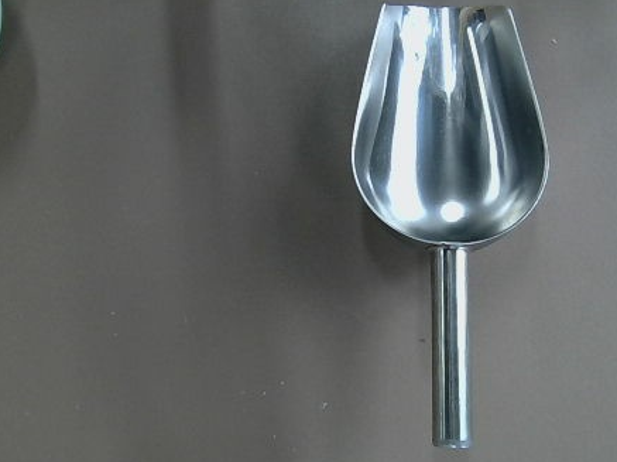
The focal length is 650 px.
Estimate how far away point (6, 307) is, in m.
0.361
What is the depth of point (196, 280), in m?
0.362
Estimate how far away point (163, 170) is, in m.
0.367
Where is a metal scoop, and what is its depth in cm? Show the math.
Pixel: (452, 150)
Edge pixels: (443, 445), (453, 7)
Size in pixels = √((453 - 443)² + (445 - 7)²) = 438 px
Real size ≈ 23.4 cm
Distance from the camera = focal length × real size / size in pixels = 650 × 23.4 / 438 = 34.7 cm
